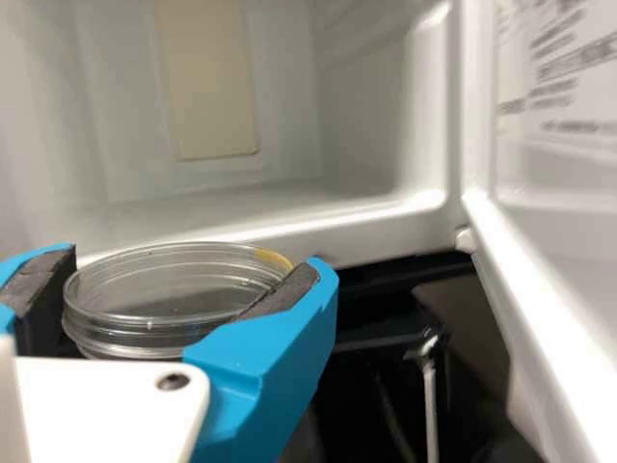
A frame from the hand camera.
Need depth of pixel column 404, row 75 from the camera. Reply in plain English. From the lens, pixel column 404, row 75 is about 0.335 m away.
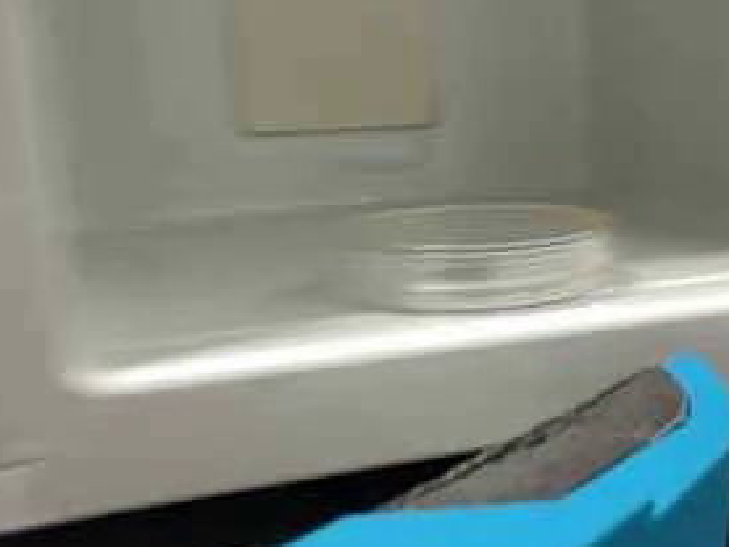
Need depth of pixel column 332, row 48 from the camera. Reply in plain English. From the lens, pixel column 332, row 48 is about 0.583 m away.
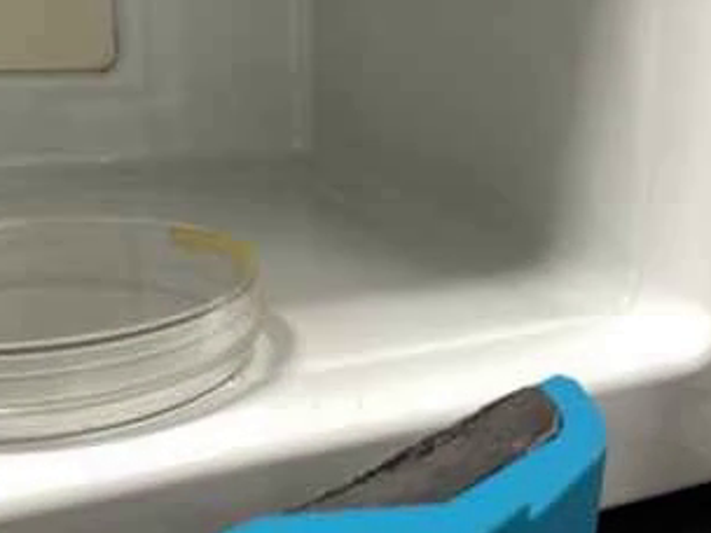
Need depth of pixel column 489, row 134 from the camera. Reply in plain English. From the lens, pixel column 489, row 134 is about 0.321 m away.
